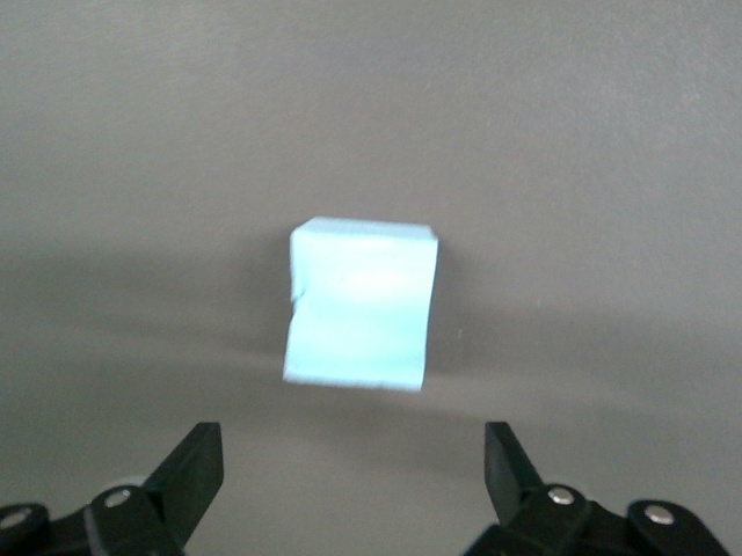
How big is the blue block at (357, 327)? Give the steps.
Real size ≈ 8.0 cm
Endpoints: (354, 386), (365, 221)
Size in pixels = √((365 - 354)² + (386 - 221)²) = 165 px
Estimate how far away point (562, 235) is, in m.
0.23
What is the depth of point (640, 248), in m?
0.23
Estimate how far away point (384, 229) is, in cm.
22.1
